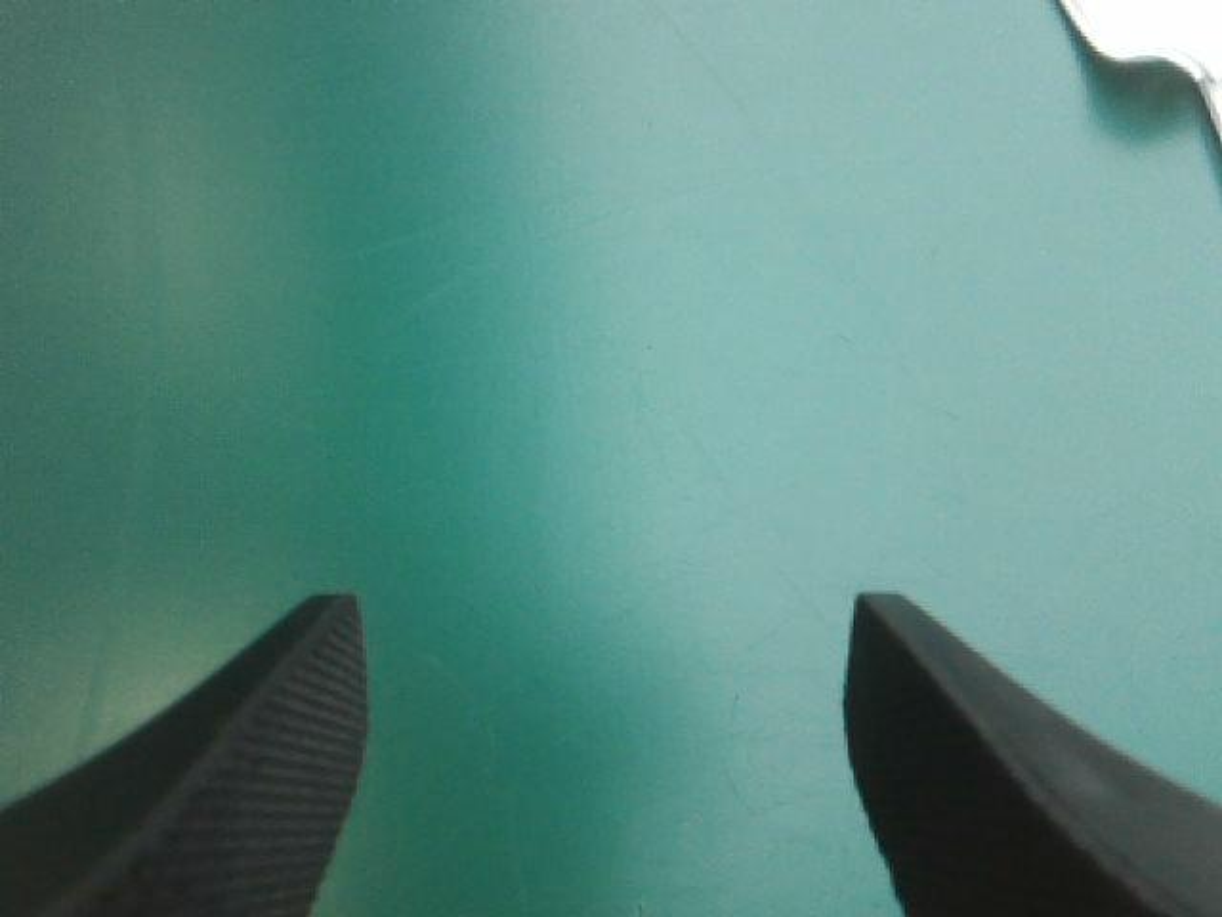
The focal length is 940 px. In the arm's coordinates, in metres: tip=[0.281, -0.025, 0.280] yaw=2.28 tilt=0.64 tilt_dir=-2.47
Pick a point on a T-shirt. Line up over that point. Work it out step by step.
T-shirt: pixel (1146, 46)
Spot straight below the gripper: (595, 671)
Offset right in the image: about 0.227 m
Offset up in the image: about 0.238 m
Image right, in the arm's axes = (cos(yaw), sin(yaw)) = (cos(2.28), sin(2.28)) = (-0.651, 0.759)
Image up, in the arm's axes = (-sin(yaw), cos(yaw)) = (-0.759, -0.651)
Move = offset right * image right + offset up * image up = 0.227 * (-0.651, 0.759) + 0.238 * (-0.759, -0.651) = (-0.328, 0.017) m
Target = tip + move = (0.281, -0.025) + (-0.328, 0.017) = (-0.047, -0.008) m
Length of the move = sqrt((-0.328)^2 + 0.017^2) = 0.328 m
Already lined up (within 0.02 m)? 0.328 >= 0.02, so no
